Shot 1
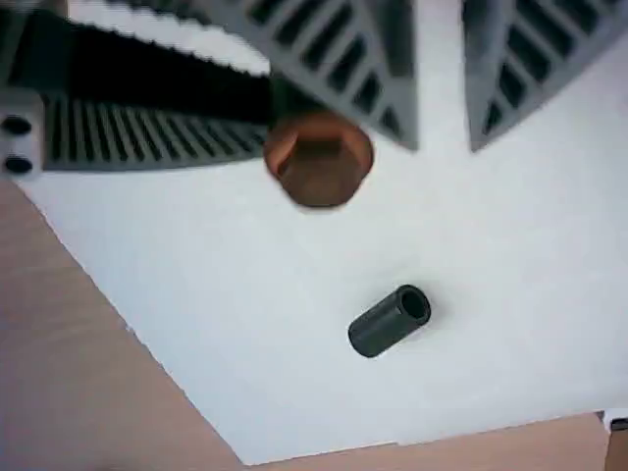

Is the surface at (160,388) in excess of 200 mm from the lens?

yes

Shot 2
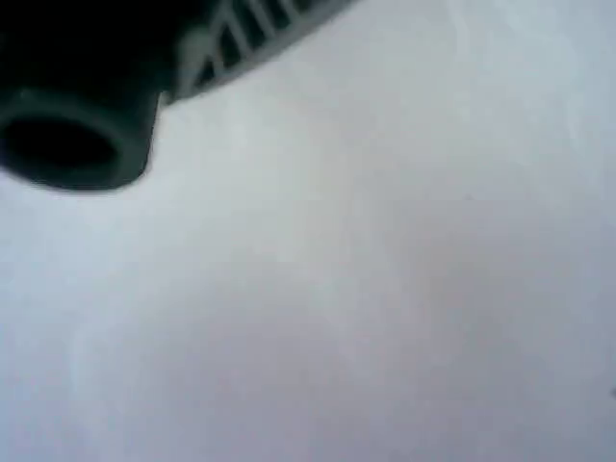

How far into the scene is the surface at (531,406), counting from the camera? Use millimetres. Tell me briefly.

It's 220 mm away.

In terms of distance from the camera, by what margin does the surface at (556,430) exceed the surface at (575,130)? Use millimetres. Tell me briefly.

By about 43 mm.

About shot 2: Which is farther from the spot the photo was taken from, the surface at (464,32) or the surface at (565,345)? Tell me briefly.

The surface at (565,345) lies farther out.

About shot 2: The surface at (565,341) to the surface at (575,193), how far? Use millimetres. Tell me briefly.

The distance is about 72 mm.

